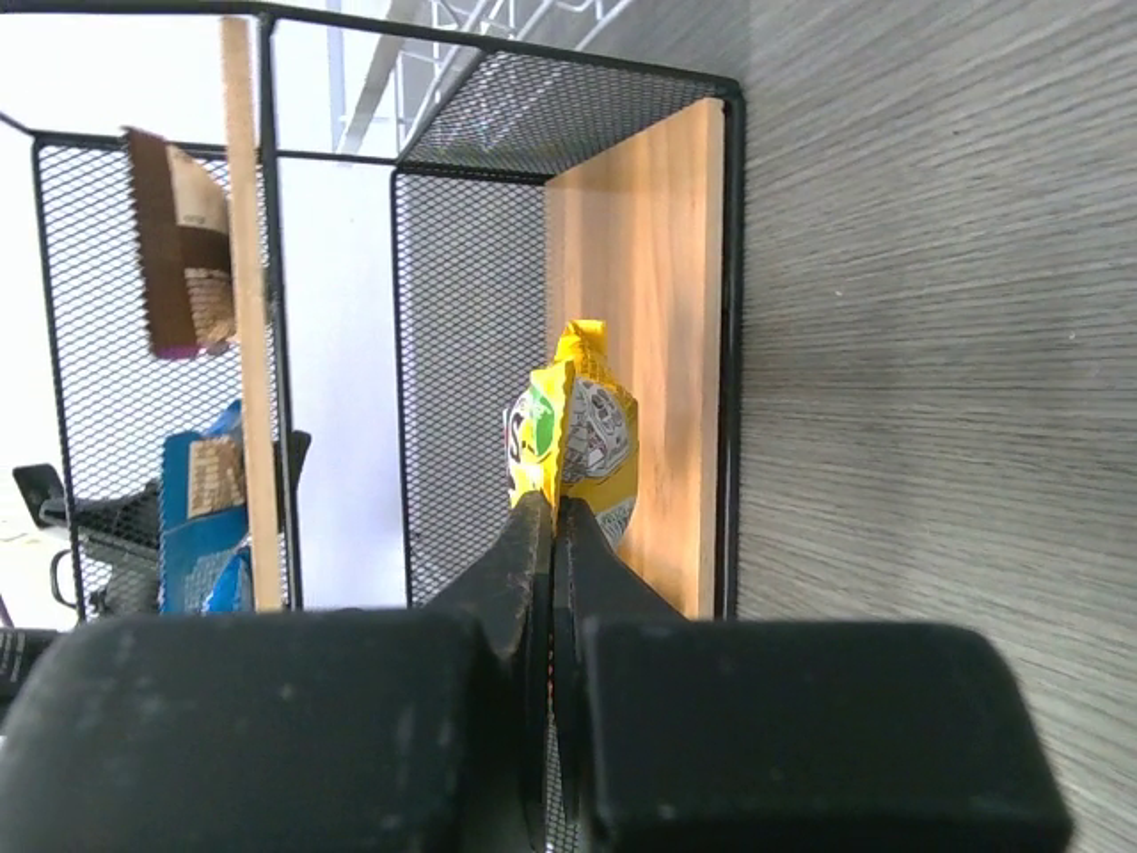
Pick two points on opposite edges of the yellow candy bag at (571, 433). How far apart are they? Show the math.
Actual size ≈ 3.0 cm
Edge pixels: (507, 433), (636, 433)
Size in the image = 636 - 507 = 129 px
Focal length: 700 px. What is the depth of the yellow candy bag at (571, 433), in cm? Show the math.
Depth = focal length · actual size / size in the image = 700 · 3.0 / 129 = 16.3 cm
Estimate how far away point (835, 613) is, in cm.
21.8
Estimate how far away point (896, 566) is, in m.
0.196
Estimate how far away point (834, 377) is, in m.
0.213
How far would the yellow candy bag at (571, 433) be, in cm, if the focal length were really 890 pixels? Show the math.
Depth = focal length · actual size / size in the image = 890 · 3.0 / 129 = 20.7 cm
